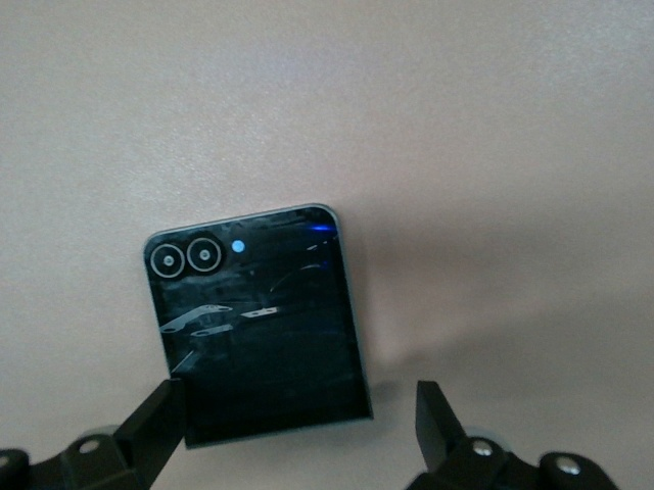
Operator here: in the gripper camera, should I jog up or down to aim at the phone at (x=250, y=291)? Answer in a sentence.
As shown by the wrist cam, the gripper reaches the phone at (x=250, y=291) in aim by moving up.
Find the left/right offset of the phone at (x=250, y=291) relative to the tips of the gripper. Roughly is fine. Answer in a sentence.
The lateral offset of the phone at (x=250, y=291) from the gripper fingertips is 18 millimetres left.
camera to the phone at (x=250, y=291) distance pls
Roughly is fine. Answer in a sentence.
The distance from the camera to the phone at (x=250, y=291) comes out to 143 millimetres.
